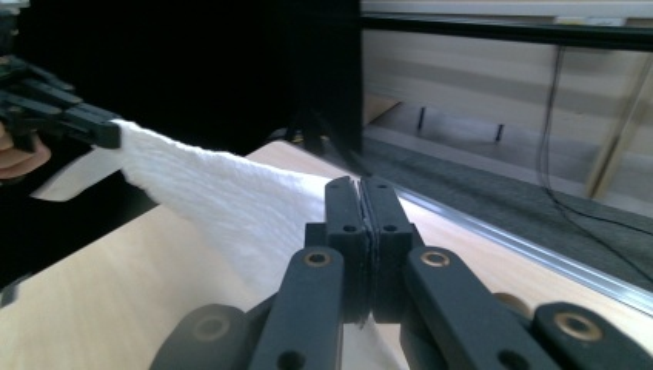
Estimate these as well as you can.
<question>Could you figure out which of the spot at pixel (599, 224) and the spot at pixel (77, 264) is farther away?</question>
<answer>The spot at pixel (599, 224)</answer>
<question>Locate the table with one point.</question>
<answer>(116, 284)</answer>
